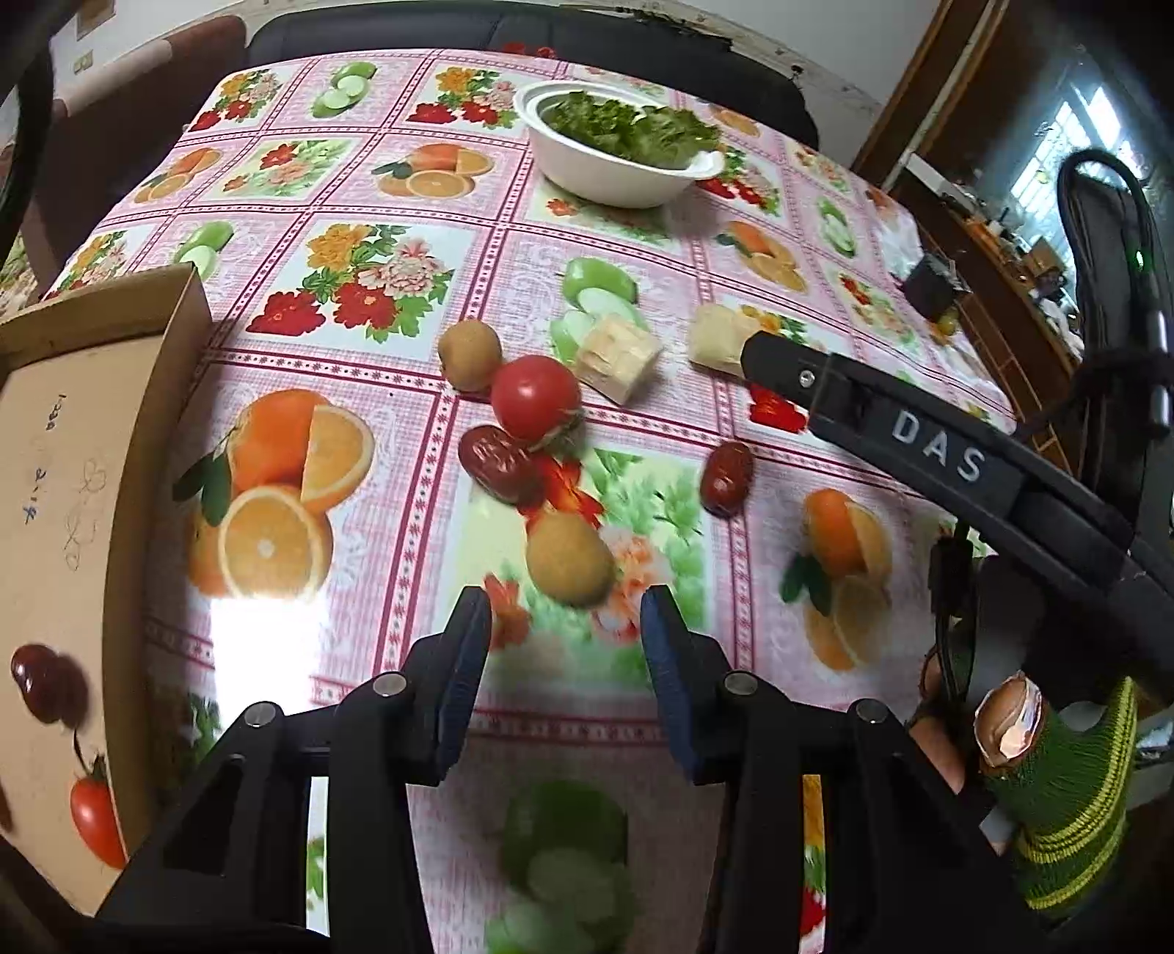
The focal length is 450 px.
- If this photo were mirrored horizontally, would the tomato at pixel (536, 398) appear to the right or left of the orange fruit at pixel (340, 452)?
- left
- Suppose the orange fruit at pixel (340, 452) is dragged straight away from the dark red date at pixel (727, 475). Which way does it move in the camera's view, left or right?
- left
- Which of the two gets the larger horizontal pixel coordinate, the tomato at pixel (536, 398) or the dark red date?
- the dark red date
